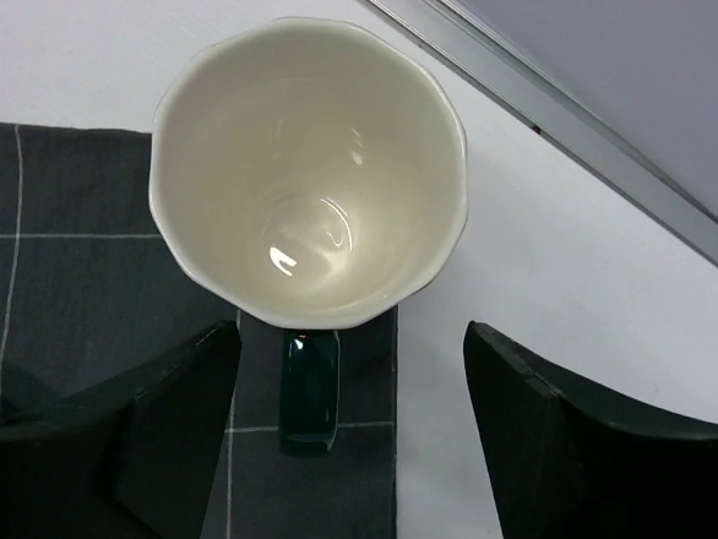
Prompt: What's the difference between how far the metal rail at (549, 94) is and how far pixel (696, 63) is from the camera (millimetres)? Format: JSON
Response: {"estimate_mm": 55}

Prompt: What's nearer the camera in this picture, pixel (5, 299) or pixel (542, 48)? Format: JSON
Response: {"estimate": "pixel (5, 299)"}

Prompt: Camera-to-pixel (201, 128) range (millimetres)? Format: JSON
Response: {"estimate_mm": 126}

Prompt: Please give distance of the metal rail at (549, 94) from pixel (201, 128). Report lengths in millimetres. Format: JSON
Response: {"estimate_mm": 231}

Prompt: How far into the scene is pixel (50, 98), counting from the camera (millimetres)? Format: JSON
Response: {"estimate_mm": 220}

